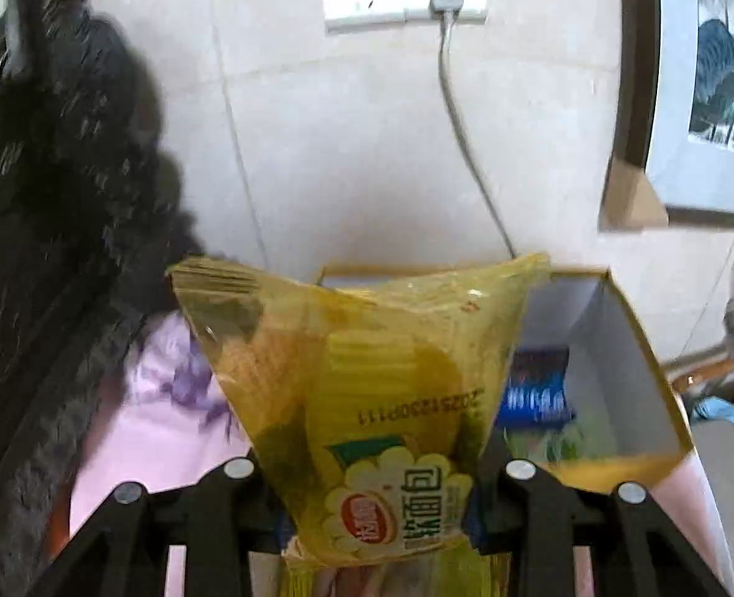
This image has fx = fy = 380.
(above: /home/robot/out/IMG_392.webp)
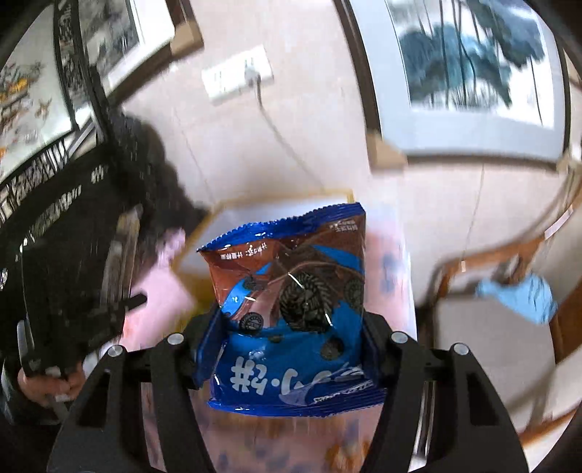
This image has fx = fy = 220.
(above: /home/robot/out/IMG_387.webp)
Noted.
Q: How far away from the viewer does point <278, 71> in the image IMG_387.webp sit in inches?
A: 14.9 inches
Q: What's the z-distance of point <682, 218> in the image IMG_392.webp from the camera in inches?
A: 15.4 inches
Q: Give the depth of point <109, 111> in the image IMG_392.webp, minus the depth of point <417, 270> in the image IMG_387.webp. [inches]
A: -13.4 inches
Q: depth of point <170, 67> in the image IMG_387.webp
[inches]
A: 15.3 inches
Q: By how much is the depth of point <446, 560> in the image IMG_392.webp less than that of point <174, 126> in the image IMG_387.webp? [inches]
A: 10.4 inches
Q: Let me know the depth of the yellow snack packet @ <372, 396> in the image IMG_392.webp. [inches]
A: 2.6 inches
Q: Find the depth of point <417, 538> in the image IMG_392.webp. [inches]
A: 3.2 inches
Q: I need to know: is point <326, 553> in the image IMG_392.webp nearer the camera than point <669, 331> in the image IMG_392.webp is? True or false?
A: true
